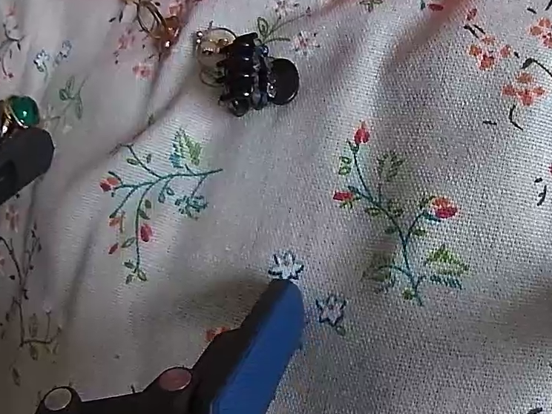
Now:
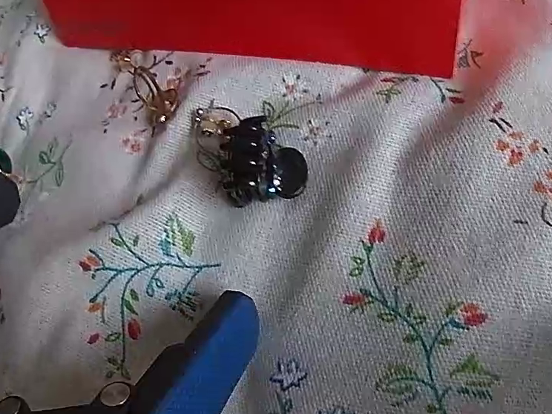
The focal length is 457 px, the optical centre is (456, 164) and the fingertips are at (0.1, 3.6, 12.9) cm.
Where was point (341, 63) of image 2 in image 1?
out of view
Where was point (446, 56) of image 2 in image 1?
out of view
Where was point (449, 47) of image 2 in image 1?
out of view
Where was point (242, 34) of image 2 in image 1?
out of view
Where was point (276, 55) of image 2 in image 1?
out of view
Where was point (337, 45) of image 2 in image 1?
out of view
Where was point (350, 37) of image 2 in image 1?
out of view
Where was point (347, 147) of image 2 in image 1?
[334, 55]
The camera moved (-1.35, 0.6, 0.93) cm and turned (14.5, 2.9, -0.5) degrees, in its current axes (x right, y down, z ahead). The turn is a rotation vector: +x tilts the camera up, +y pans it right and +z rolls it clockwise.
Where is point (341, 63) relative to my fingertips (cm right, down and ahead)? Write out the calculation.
Match in image 1: out of view, so can't triangulate
Depth: about 14.4 cm
Right of the camera: about -3.8 cm
Down from the camera: about -3.3 cm
Offset = (right, down, depth) - fingertips = (-3.8, -3.3, 14.4) - (0.1, 3.6, 12.9) = (-3.9, -6.9, 1.5) cm
If I closed now, would that point be between the fingertips? no
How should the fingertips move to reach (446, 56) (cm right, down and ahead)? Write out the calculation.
Match in image 1: out of view, so can't triangulate
Depth: about 13.7 cm
Right of the camera = (x - centre x) * depth / focal length = (446 - 456) * 13.7 / 457 = -0.3 cm
Down from the camera = (y - centre y) * depth / focal length = (56 - 164) * 13.7 / 457 = -3.2 cm
Offset = (right, down, depth) - fingertips = (-0.3, -3.2, 13.7) - (0.1, 3.6, 12.9) = (-0.4, -6.8, 0.8) cm
If I closed now, would that point be between the fingertips? no
